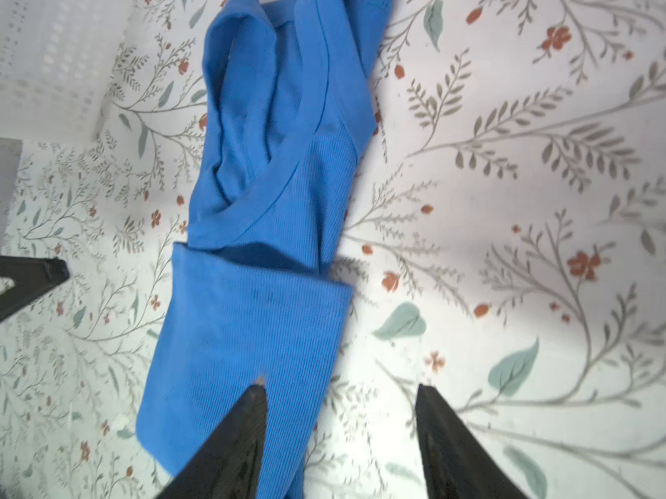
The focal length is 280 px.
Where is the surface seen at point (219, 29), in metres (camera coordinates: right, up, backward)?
(-0.089, 0.164, -0.221)

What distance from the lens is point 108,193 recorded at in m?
0.342

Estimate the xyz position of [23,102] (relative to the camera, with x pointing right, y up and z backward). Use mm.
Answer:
(-318, 142, -294)

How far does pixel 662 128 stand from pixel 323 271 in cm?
18.7

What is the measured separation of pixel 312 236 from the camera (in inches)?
7.36

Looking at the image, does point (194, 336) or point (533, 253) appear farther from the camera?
point (194, 336)

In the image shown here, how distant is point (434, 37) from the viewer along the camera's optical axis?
17.6cm

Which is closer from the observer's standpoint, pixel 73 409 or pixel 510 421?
pixel 510 421

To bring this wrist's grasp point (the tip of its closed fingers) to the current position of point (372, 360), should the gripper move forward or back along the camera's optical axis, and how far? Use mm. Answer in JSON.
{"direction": "forward", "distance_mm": 83}

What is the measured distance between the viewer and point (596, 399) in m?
0.129

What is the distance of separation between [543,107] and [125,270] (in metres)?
0.389

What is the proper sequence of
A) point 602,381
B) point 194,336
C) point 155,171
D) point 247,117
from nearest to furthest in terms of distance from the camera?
point 602,381 < point 194,336 < point 247,117 < point 155,171

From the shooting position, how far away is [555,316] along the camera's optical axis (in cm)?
13.8

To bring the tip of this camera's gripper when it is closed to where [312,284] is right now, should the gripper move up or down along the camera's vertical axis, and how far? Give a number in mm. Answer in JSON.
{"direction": "up", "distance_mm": 28}

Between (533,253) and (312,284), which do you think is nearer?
(533,253)

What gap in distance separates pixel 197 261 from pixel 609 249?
0.245m

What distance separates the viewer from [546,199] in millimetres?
143

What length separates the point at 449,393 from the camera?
158 mm

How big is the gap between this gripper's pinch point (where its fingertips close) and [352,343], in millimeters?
92

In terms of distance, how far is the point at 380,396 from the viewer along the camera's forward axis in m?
0.175

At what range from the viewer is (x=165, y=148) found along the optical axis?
0.977 ft

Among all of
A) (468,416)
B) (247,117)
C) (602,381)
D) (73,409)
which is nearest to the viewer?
(602,381)

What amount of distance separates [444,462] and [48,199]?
57.0 centimetres

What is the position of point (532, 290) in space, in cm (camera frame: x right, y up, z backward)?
(10.5, -2.0, -14.3)

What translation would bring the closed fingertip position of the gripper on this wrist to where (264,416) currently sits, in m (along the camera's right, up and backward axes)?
(-0.026, -0.005, -0.002)

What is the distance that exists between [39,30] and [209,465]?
42.3cm

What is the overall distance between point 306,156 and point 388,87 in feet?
0.237
